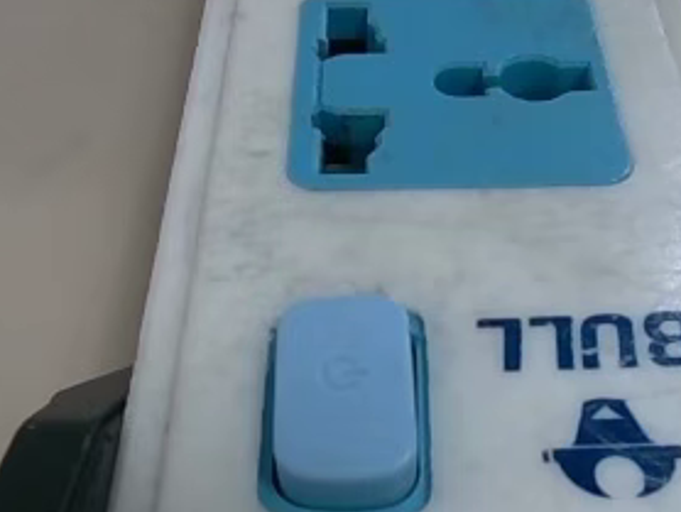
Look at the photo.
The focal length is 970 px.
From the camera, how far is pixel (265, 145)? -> Estimated at 9.5 centimeters.
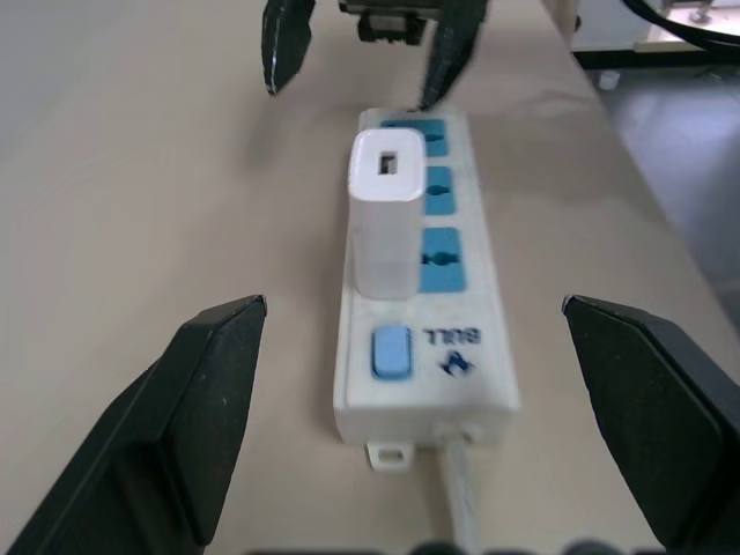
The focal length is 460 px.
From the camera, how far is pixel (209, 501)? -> Estimated at 7.0 centimeters.
